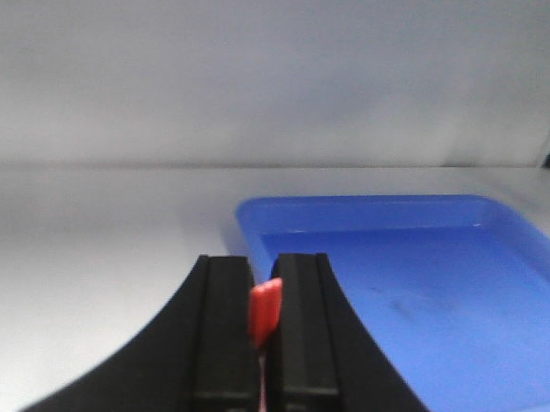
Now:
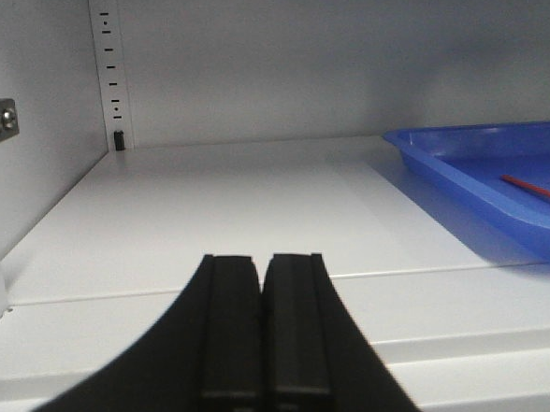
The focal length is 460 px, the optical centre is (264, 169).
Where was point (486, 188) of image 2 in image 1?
hidden
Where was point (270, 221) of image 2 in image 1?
[97, 352]
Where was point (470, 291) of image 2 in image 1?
out of view
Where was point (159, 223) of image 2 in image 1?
out of view
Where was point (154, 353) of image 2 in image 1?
on the gripper
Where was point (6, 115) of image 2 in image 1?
out of view
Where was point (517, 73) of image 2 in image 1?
[376, 118]
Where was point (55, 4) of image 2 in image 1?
out of view
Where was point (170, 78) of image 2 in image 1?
[5, 92]
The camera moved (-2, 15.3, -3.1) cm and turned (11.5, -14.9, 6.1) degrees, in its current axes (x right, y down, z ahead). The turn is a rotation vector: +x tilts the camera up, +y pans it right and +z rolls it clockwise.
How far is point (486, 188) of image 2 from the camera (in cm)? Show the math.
Match in image 1: hidden, so can't triangulate
Depth by eye ≈ 28.5 cm
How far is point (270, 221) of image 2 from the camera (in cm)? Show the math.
Match in image 1: (97, 352)
Lens distortion: small
With the camera's turn undone = (97, 352) rotated by (-11.5, 14.9, -6.1) degrees = (239, 468)
Parallax in y = 468 - 221 = 247 px
Pixels from centre = 468 - 169 = 299 px
Depth = (focal length · move down - pixels from centre · move ahead) / parallax = (460 · 15.3 - 299 · (-3.1)) / 247 = (7038 - (-926.9)) / 247 = 7964.9 / 247 = 32.2 cm
